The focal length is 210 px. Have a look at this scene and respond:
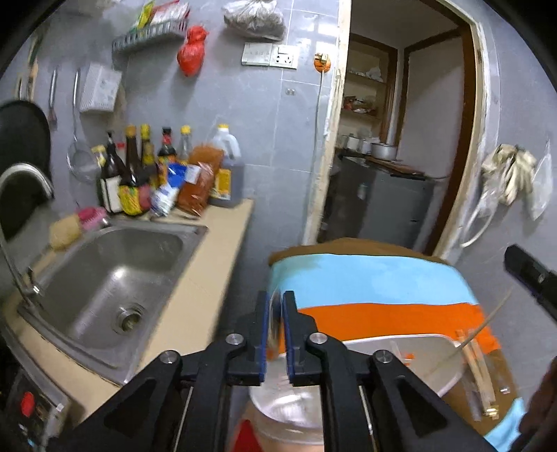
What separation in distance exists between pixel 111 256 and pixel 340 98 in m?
0.858

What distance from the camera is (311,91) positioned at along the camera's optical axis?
1.764ft

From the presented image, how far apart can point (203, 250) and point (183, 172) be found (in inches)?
11.34

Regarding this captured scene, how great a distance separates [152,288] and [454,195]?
4.187 ft

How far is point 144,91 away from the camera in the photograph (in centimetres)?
51.0

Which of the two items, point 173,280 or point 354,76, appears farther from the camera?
point 354,76

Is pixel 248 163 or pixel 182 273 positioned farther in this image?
pixel 248 163

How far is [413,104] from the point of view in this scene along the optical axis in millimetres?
1214

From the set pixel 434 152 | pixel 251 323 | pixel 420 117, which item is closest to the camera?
pixel 251 323

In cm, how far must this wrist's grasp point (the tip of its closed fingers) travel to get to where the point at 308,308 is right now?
21.7

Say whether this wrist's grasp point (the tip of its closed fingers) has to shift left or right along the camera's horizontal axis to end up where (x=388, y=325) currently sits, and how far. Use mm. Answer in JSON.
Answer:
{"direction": "right", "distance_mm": 190}

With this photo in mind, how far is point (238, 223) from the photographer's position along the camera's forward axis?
1.866ft

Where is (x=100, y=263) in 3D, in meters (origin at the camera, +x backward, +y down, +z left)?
(-0.453, 0.061, 0.494)

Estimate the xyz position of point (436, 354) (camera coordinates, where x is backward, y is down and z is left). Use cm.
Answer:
(-14.3, 11.0, -15.7)

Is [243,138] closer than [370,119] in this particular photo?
Yes

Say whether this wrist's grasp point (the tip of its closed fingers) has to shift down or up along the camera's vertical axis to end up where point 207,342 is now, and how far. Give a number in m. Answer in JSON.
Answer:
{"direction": "down", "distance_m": 0.103}

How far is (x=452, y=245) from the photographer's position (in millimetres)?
794

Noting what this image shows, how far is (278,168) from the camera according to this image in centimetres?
67.3

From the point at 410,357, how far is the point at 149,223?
0.615 m

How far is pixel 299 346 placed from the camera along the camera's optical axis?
0.076 metres

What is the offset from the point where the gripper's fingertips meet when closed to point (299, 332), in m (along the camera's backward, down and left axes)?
(0.045, 0.004, -0.010)

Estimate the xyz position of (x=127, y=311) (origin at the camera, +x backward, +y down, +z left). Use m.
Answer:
(-0.445, 0.182, 0.387)

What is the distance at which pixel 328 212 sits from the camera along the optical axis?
1718mm

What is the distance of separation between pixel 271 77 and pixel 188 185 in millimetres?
420

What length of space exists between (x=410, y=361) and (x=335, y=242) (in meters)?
0.390

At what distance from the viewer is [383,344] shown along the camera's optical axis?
0.513ft

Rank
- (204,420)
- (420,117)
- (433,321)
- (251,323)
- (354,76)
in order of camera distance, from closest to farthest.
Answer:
(204,420)
(251,323)
(433,321)
(420,117)
(354,76)
